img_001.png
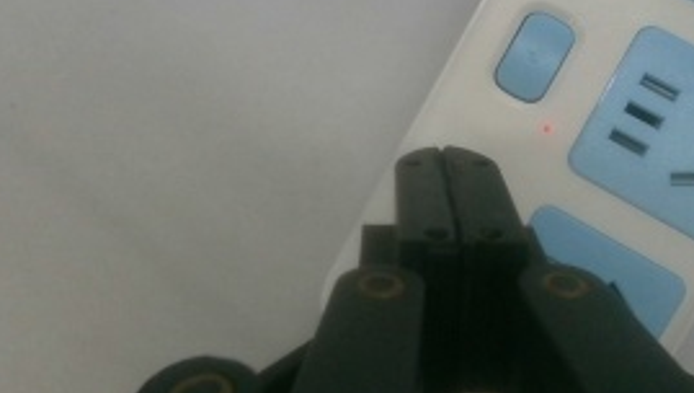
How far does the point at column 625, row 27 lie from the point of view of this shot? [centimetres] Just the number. 10.9
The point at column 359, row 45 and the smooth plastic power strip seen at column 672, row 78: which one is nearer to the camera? smooth plastic power strip seen at column 672, row 78
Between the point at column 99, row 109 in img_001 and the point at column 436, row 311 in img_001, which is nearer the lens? point at column 436, row 311 in img_001
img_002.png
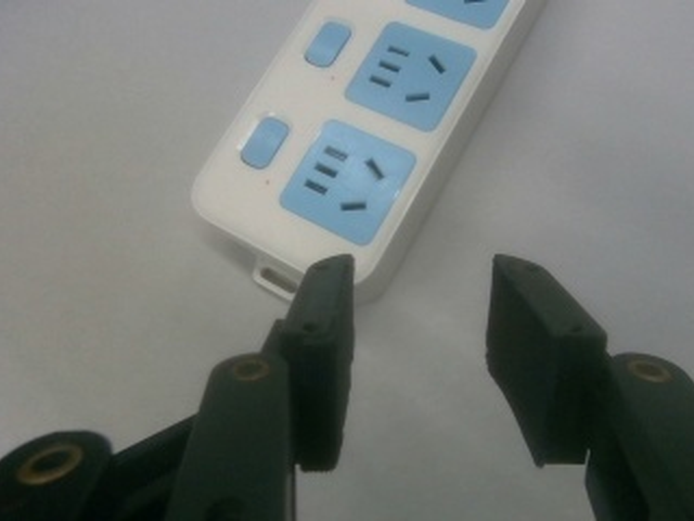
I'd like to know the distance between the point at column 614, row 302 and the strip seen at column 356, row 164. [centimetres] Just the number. 9.6
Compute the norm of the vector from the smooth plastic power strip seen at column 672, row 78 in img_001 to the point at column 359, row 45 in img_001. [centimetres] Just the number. 7.7
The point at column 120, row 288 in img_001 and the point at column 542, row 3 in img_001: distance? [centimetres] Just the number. 13.6
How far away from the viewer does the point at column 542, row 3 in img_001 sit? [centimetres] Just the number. 11.3
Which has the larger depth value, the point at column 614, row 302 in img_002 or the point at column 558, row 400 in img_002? point at column 614, row 302 in img_002
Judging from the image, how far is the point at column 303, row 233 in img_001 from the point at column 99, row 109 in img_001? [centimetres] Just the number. 7.0
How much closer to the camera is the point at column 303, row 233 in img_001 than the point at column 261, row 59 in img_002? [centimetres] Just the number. 5.0
